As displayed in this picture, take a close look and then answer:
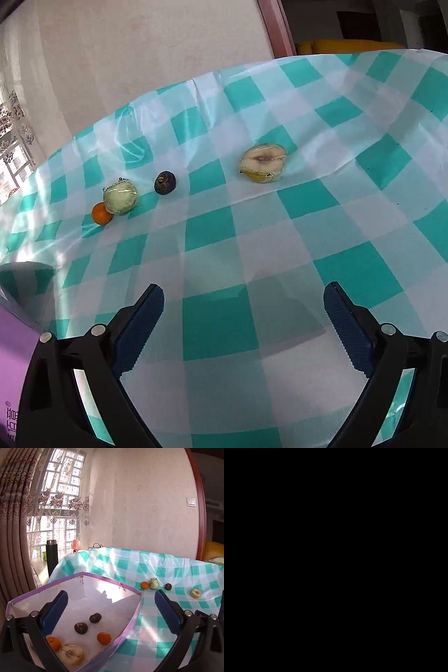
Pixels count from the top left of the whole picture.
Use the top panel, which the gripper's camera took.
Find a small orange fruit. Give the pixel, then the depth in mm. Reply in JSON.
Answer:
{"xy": [101, 213], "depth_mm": 325}

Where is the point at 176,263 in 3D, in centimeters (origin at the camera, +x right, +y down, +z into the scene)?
(-4.8, 3.9, 20.8)

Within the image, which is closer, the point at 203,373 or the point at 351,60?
the point at 203,373

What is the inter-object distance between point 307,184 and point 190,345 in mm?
209

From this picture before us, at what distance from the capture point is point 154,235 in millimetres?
259

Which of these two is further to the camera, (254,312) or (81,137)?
(81,137)

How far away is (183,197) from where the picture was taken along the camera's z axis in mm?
308

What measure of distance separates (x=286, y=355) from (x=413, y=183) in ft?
0.682

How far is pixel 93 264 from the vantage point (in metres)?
0.261

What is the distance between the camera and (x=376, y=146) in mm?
190

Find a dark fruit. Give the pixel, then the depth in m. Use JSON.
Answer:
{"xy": [165, 182], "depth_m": 0.325}

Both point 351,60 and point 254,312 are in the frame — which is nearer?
point 254,312

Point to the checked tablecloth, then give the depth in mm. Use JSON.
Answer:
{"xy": [364, 213], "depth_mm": 175}

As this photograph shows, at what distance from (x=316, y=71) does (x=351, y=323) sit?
14.87 inches

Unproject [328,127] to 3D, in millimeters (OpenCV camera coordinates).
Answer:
(139, -135, 245)

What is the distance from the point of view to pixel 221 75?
0.996 ft

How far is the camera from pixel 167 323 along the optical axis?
0.518ft

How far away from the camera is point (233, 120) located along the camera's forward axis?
1.034ft

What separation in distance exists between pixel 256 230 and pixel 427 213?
0.600 ft

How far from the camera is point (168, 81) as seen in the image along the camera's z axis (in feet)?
2.148

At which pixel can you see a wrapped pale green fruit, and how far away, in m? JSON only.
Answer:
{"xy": [120, 197], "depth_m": 0.320}
